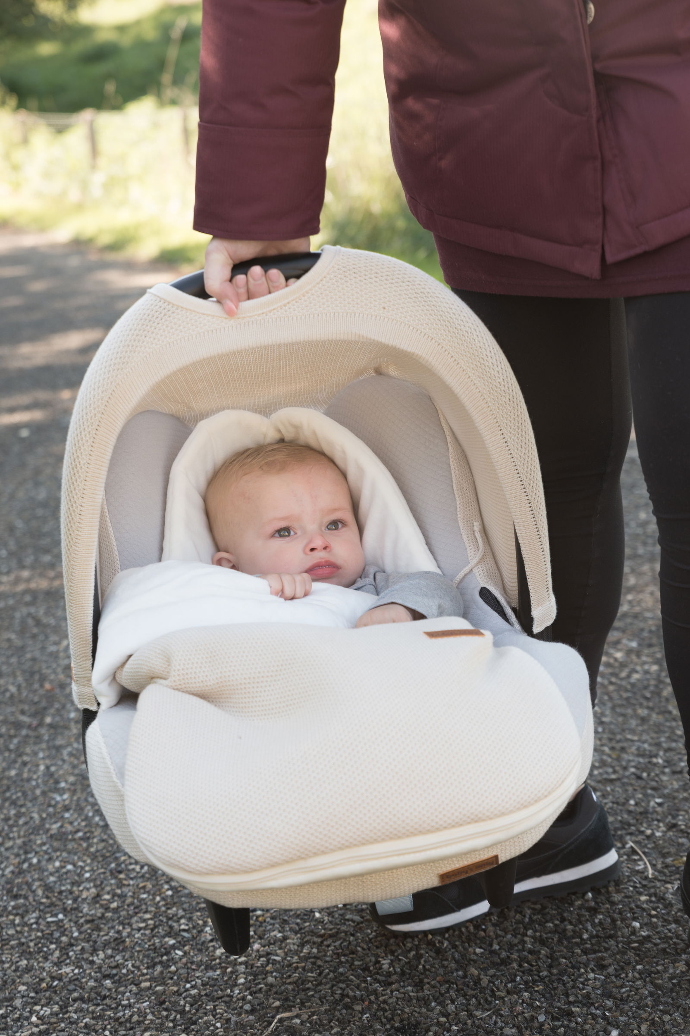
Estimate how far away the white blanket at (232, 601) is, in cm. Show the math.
Edges: (95, 690), (376, 597)
Physical size ~ 25.5 cm
Size in pixels = sqrt((376 - 95)**2 + (690 - 597)**2) = 296 px
Focal length ~ 2710 px
Depth = focal length * physical size / size in pixels = 2710 * 25.5 / 296 = 233.5 cm
